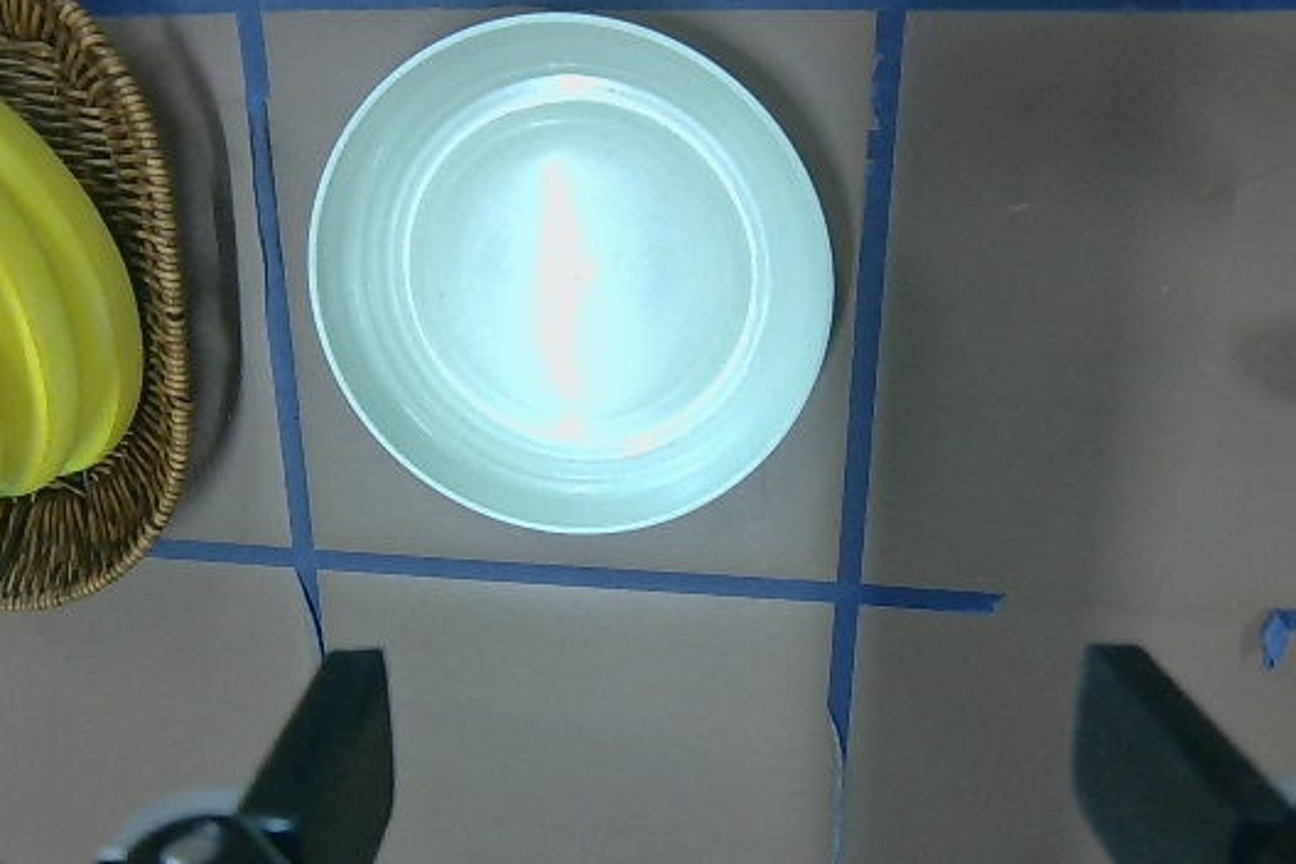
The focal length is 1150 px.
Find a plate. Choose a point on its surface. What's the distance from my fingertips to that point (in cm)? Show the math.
Where the fingertips would meet: at (729, 676), depth ≈ 15.9 cm
Plate: at (570, 251), depth ≈ 43.8 cm
Forward = object depth - fingertip depth = 43.8 - 15.9 = 27.9 cm
Right of the fingertips ≈ -4.0 cm
Down from the fingertips ≈ -9.4 cm
Total distance = √(forward² + right² + down²) = √(27.9² + (-4.0)² + (-9.4)²) = 29.7 cm
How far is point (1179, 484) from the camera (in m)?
0.44
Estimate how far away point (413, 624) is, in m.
0.51
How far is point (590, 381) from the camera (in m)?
0.45
